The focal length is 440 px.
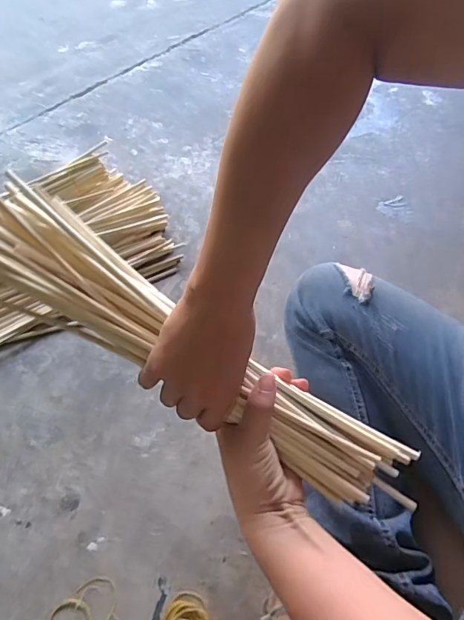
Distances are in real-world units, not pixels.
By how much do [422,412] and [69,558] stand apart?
0.437 meters

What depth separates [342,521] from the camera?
1.611 feet

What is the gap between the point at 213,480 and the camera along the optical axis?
600 mm

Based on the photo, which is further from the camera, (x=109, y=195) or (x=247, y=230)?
(x=109, y=195)

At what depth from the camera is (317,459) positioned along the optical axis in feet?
1.400

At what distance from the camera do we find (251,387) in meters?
0.423

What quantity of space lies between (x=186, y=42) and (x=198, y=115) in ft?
1.608

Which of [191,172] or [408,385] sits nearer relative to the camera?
[408,385]

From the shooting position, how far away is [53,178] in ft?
2.576

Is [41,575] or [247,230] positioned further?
[41,575]

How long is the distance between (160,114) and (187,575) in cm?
100.2

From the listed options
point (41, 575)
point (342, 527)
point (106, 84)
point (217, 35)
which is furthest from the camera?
point (217, 35)

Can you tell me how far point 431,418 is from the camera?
1.629 feet

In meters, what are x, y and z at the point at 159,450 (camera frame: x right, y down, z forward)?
(-0.097, 0.183, 0.623)

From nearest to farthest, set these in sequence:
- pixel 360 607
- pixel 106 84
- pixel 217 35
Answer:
1. pixel 360 607
2. pixel 106 84
3. pixel 217 35

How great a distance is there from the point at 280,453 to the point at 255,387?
0.073 m

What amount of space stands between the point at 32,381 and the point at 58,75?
1037 mm

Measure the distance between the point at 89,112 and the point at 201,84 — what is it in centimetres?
32.7

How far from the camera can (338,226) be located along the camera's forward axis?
0.847 m

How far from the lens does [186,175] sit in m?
0.960

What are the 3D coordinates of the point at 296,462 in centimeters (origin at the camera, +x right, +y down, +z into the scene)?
(6.0, 13.8, 43.1)

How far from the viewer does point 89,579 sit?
54.7 centimetres

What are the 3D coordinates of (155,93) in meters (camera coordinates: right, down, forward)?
(-0.219, -0.619, 1.176)
